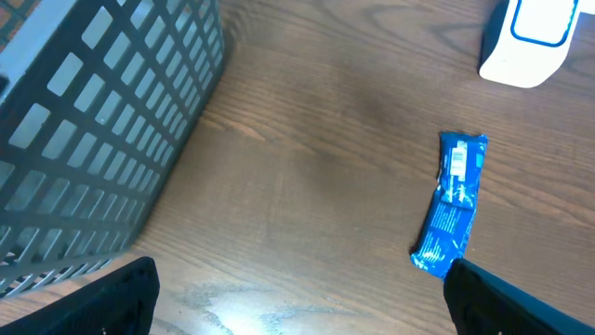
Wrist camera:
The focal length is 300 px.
<question>Give the horizontal offset in the image from the fingertips to the blue wrapper.
Options: 0.19 metres left | 0.19 metres right</question>
<answer>0.19 metres right</answer>
<question>Compute the depth of the blue wrapper in camera coordinates.
Options: 0.82 metres | 0.37 metres</question>
<answer>0.37 metres</answer>
